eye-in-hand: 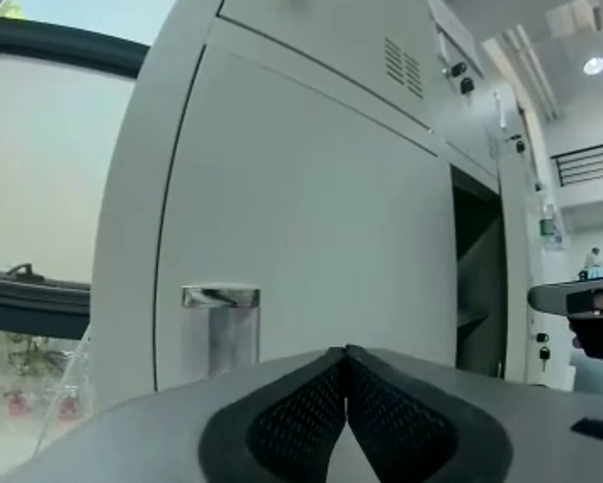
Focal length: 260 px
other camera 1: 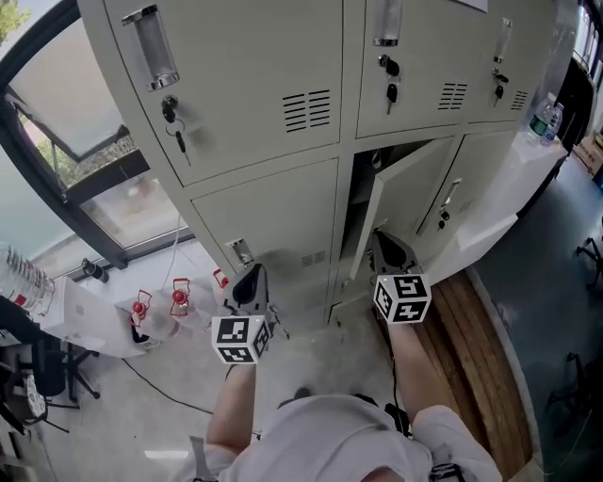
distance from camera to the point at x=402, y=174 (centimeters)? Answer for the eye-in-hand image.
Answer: 22.2 cm
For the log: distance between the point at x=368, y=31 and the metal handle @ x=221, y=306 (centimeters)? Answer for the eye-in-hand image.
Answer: 29.6 cm
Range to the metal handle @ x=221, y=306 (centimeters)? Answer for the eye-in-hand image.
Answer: 13.6 cm
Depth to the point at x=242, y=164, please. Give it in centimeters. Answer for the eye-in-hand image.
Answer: 14.6 cm
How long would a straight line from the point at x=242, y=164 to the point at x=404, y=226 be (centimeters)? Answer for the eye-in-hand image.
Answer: 15.1 cm
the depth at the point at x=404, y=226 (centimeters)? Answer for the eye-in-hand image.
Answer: 21.9 cm
